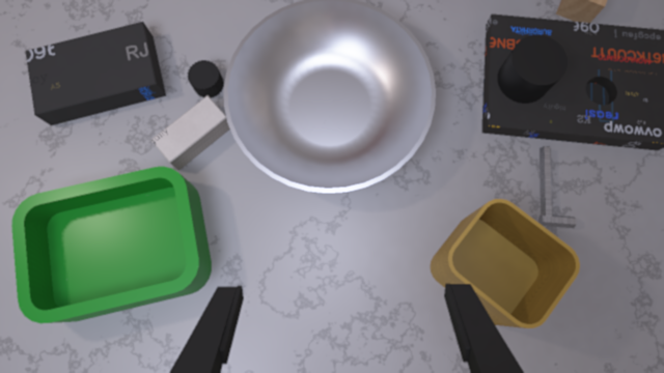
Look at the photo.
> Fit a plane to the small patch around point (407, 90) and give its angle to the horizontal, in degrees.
43
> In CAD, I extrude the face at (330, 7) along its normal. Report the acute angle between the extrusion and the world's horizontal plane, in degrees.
28
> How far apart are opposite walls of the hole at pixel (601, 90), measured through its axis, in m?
0.02
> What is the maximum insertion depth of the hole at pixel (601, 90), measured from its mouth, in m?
0.01
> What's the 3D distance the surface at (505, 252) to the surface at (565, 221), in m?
0.05
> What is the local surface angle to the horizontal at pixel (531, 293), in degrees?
89
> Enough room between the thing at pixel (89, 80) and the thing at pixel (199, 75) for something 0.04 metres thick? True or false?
False.
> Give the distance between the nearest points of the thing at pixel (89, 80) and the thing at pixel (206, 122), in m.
0.03
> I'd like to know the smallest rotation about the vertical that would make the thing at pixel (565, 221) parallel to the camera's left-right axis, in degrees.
85
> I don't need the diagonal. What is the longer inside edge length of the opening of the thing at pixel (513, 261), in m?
0.06
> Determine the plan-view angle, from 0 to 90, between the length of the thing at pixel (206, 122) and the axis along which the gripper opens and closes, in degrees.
41
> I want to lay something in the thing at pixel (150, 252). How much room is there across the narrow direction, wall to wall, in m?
0.07
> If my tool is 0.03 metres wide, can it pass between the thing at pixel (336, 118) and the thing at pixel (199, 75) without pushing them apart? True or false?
False.
